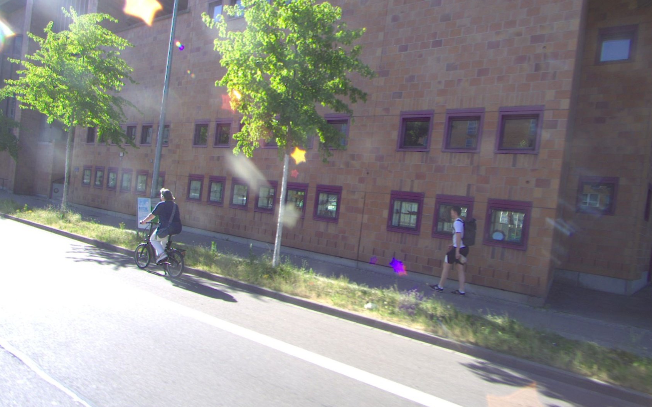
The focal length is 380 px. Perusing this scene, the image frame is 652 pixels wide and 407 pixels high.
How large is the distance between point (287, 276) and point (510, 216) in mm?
5132

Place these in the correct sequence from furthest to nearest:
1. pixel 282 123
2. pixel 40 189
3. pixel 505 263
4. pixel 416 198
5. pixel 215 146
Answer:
pixel 40 189 → pixel 215 146 → pixel 416 198 → pixel 505 263 → pixel 282 123

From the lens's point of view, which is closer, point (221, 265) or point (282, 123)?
point (282, 123)

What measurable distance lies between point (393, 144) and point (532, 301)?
15.8ft

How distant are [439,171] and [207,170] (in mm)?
8563

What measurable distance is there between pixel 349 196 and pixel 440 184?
255 cm

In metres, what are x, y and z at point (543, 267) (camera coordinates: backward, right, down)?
(-7.84, 4.55, 1.30)

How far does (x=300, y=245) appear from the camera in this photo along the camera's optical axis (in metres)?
11.4

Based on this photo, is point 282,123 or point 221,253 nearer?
point 282,123

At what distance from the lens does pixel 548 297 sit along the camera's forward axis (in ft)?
28.9

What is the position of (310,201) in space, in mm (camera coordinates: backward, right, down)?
(-11305, -454, -35)

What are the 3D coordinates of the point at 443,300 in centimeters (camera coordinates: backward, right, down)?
(-710, 223, 178)

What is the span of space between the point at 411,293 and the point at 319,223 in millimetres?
4136

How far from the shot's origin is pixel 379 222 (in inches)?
395

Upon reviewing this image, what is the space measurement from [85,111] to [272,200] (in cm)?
749

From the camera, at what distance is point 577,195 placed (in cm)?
1063

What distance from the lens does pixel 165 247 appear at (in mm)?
7548

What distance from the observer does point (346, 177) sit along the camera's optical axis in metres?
10.7

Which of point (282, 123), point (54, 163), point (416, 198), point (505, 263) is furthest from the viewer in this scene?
point (54, 163)

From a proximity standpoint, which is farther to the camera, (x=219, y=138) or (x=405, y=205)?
(x=219, y=138)

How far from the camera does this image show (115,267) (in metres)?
7.87

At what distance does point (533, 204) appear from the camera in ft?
26.4

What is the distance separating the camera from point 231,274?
7.84 metres
